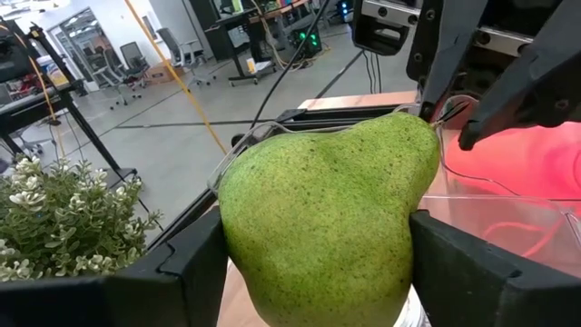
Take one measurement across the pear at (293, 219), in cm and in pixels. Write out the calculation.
Actual span ≈ 5.8 cm
Opposite edges: (221, 219), (408, 219)
Span in pixels = 408 - 221 = 187 px
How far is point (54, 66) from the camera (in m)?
2.326
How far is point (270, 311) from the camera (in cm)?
8.6
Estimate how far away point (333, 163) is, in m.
0.092
